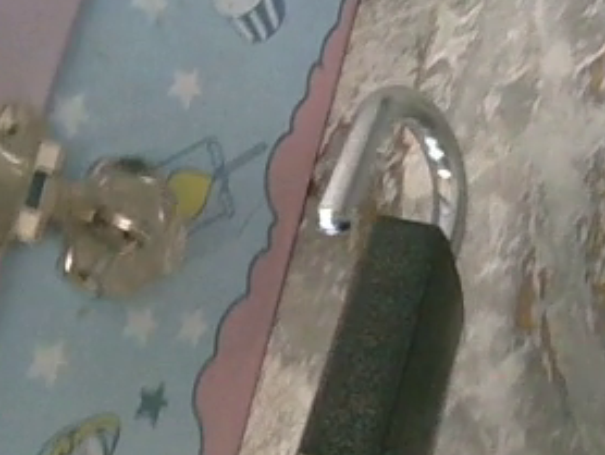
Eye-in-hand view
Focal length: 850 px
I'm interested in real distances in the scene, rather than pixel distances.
d(point (468, 262), point (425, 416)): 5.9cm.
farther item, point (120, 38) vs point (334, 77): Point (334, 77).
distance camera to point (323, 166): 17.1cm.
point (468, 262) z distance from camera: 14.2cm.
distance from point (120, 38) to point (201, 336): 5.2cm.
depth difference (point (299, 408) farther than point (425, 416)): 6.8cm.
camera range to point (201, 336): 15.0cm.
